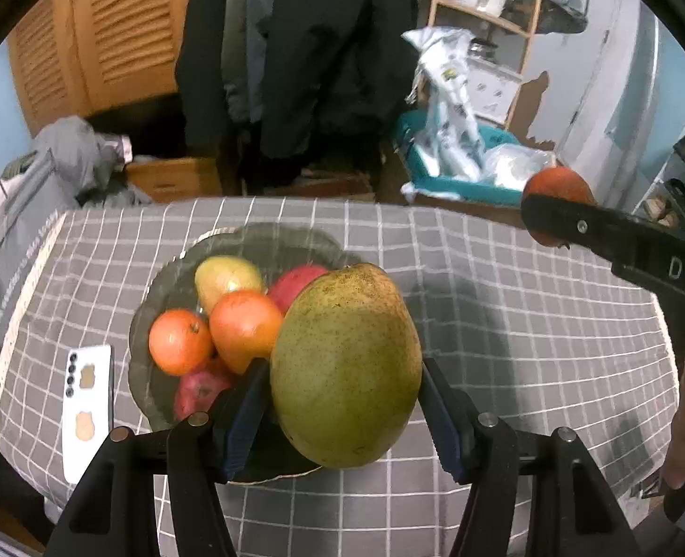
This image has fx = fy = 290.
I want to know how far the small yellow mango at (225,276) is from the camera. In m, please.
about 0.233 m
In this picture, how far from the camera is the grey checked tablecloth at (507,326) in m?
about 0.295 m
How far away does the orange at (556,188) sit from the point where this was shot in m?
about 0.105 m
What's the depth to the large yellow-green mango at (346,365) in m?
about 0.085 m
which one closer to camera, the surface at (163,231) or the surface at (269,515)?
the surface at (269,515)
